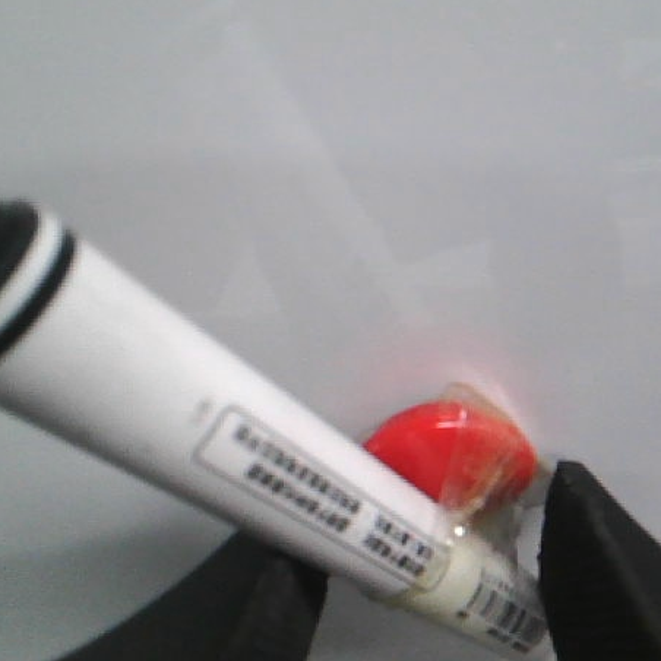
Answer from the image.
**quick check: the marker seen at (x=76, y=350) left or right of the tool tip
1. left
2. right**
1

